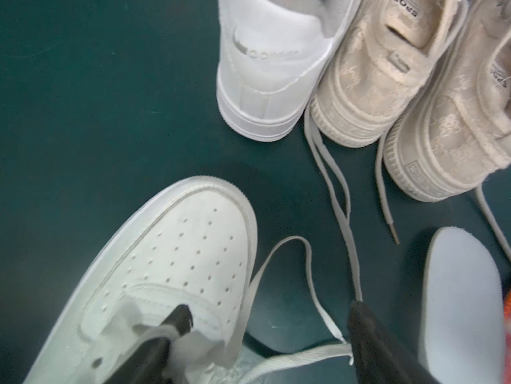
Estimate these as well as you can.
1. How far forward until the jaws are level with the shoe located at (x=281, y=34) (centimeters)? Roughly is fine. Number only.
6
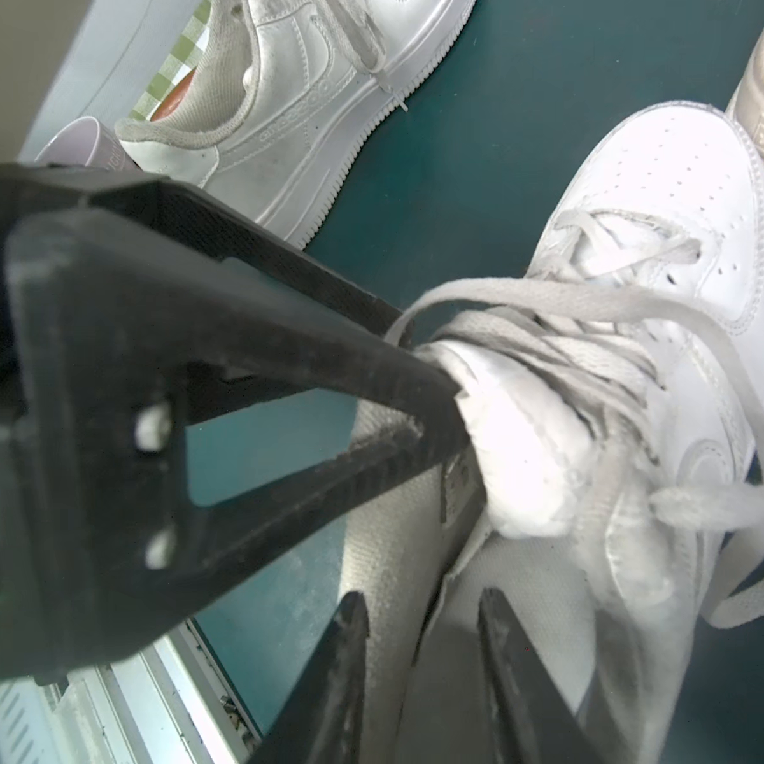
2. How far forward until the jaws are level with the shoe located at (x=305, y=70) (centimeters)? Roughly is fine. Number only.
25
